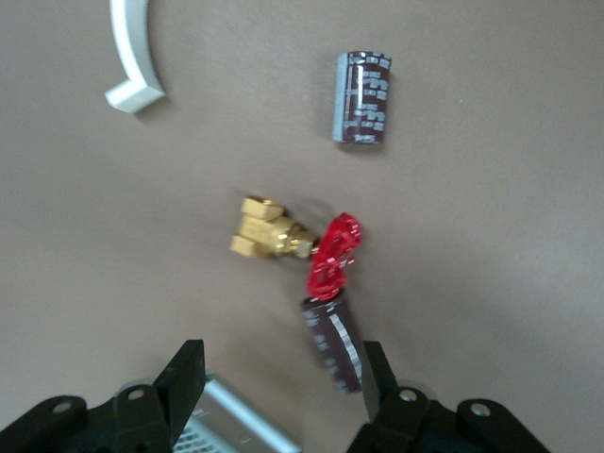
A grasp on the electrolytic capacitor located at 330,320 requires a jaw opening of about 28 millimeters.
